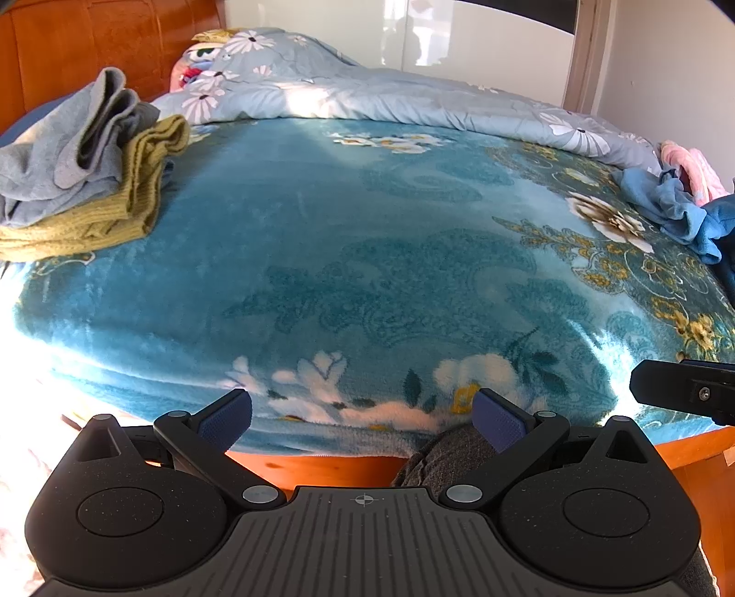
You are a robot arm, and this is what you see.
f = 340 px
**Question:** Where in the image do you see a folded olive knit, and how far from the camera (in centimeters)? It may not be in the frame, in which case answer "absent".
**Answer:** (115, 215), 25.8 centimetres

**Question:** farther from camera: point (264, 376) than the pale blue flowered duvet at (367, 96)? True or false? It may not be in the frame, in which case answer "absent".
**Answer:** False

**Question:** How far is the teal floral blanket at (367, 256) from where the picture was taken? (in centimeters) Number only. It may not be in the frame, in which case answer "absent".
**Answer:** 28.9

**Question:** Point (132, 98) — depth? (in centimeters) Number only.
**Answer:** 25.0

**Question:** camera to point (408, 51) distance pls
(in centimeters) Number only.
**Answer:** 152.7

